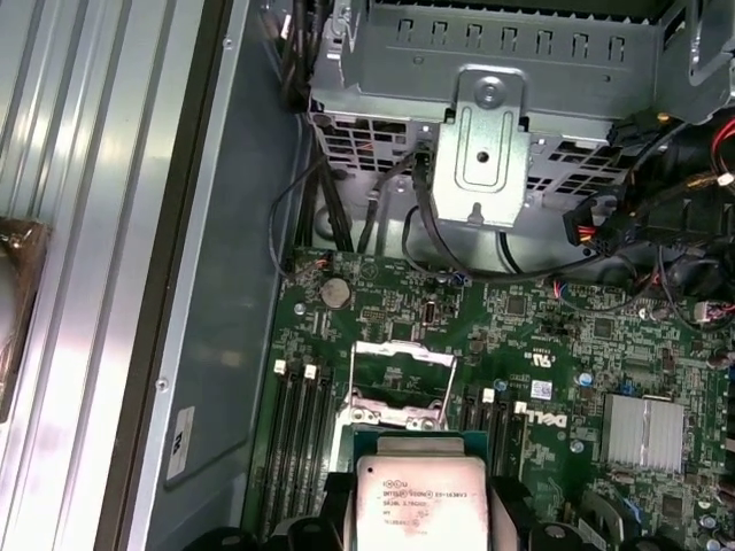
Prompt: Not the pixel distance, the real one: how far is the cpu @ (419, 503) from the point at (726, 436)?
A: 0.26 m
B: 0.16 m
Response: A

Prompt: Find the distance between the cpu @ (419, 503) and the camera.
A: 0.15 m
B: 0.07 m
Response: A

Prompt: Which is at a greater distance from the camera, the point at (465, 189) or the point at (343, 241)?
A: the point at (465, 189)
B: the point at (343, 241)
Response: B

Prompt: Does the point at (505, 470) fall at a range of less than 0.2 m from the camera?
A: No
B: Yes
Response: A

